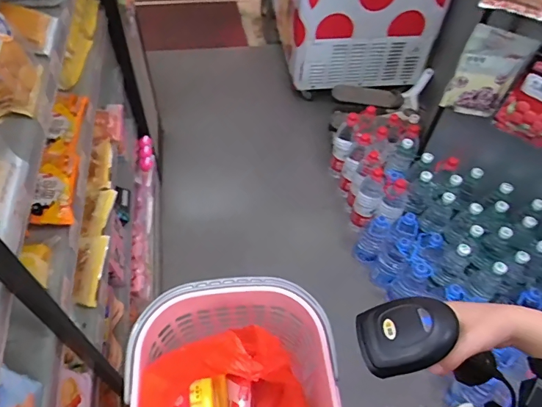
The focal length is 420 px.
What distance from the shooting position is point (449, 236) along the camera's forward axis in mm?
1399

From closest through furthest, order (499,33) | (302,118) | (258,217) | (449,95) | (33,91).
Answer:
1. (33,91)
2. (499,33)
3. (449,95)
4. (302,118)
5. (258,217)

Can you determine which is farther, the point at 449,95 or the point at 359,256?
the point at 359,256

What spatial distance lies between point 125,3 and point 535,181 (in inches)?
52.16

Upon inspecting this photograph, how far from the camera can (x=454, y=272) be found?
1330 mm

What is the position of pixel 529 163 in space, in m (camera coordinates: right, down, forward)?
(0.796, -0.123, 1.283)

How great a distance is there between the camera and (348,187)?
1615mm

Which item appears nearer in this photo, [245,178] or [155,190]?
[155,190]

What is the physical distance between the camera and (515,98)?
1.118 meters

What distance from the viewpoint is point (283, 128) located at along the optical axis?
2.037 metres

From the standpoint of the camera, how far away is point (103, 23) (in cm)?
107.8

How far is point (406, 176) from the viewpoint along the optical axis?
157.5 centimetres

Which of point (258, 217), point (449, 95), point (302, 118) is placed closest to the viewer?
point (449, 95)

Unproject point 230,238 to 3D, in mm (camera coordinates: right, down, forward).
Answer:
(-223, 192, 2286)

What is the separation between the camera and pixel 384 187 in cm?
144.3

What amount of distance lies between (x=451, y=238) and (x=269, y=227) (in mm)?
1006

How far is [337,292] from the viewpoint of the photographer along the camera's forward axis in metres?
2.101

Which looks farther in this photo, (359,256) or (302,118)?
(302,118)

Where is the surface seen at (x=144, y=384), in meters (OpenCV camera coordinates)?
(-0.183, 0.261, 0.598)

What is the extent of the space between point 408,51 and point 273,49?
0.635 m

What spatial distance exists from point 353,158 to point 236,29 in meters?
1.456

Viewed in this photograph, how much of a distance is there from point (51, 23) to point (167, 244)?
5.518 feet

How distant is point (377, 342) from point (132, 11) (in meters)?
1.102
